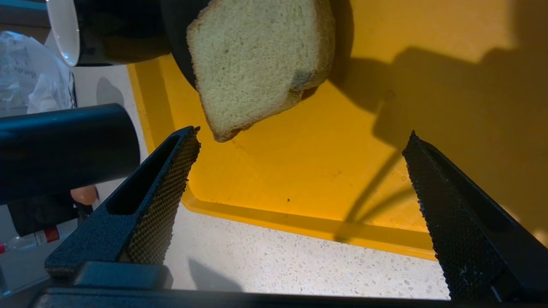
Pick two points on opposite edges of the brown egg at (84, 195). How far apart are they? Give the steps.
Physical size: about 5.6 cm
Edge pixels: (74, 198), (97, 193)
Size in pixels = sqrt((97 - 74)^2 + (198 - 193)^2) = 24 px
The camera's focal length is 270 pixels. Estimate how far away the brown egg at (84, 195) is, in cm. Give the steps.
Depth = focal length * physical size / size in pixels = 270 * 5.6 / 24 = 63.0 cm
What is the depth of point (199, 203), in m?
0.342
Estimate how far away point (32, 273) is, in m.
1.602
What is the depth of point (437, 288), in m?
0.177
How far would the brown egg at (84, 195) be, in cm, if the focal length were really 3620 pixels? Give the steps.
Depth = focal length * physical size / size in pixels = 3620 * 5.6 / 24 = 844.7 cm
